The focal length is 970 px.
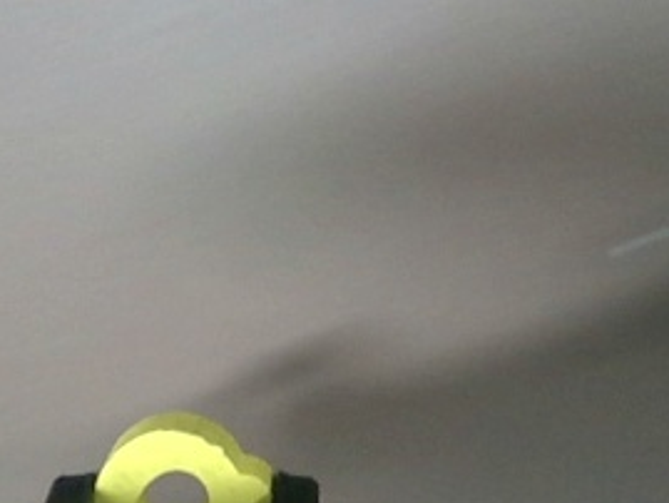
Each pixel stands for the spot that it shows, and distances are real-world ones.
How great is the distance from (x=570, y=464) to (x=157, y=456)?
102mm

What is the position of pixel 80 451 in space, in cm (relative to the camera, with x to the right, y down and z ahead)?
(-6.1, 4.8, 23.0)

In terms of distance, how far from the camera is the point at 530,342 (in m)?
0.214

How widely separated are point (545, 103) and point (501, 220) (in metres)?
0.026

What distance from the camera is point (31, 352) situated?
225 millimetres

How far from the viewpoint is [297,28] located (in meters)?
0.200

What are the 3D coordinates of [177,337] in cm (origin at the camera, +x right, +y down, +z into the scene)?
(-3.6, 1.9, 22.0)

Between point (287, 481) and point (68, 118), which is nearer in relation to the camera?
point (287, 481)

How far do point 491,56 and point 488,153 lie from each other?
0.020 m

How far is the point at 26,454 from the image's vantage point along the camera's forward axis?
23.2 cm

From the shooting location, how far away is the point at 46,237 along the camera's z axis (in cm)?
21.7

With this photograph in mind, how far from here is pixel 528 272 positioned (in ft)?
0.689

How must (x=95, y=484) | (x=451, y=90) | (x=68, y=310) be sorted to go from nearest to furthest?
1. (x=95, y=484)
2. (x=451, y=90)
3. (x=68, y=310)

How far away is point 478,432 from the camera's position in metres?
0.220

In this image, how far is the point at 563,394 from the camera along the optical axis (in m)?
0.217

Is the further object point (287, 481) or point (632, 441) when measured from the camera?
point (632, 441)

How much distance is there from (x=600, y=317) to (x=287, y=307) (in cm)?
6.7

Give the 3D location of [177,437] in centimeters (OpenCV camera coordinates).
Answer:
(-2.6, 3.0, 15.8)

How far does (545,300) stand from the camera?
21.1 cm

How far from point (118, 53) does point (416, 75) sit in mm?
64

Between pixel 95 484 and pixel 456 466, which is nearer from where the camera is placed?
pixel 95 484

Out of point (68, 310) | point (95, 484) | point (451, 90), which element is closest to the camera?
point (95, 484)

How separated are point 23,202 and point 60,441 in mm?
59
